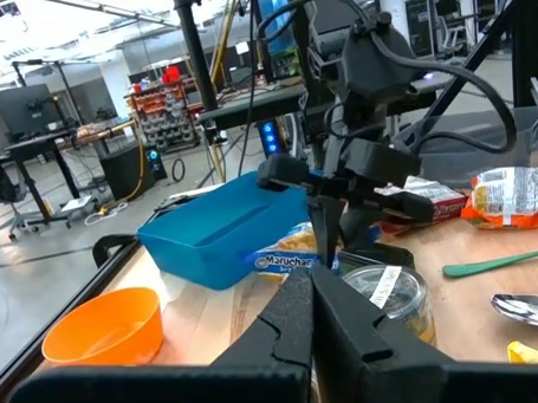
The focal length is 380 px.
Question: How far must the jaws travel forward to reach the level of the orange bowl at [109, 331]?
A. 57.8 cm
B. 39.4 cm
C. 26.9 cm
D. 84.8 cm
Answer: C. 26.9 cm

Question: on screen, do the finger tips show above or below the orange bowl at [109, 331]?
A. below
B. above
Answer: B. above

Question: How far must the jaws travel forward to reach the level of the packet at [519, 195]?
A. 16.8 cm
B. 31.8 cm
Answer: B. 31.8 cm

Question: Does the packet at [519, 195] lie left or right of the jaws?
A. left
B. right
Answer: B. right

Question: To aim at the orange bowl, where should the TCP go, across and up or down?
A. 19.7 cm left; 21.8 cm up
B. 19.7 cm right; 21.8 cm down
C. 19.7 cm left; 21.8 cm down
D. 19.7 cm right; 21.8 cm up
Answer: C. 19.7 cm left; 21.8 cm down

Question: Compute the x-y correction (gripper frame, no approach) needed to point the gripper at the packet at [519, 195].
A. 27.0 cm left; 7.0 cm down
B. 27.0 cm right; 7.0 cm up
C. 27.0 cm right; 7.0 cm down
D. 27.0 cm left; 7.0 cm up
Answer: C. 27.0 cm right; 7.0 cm down

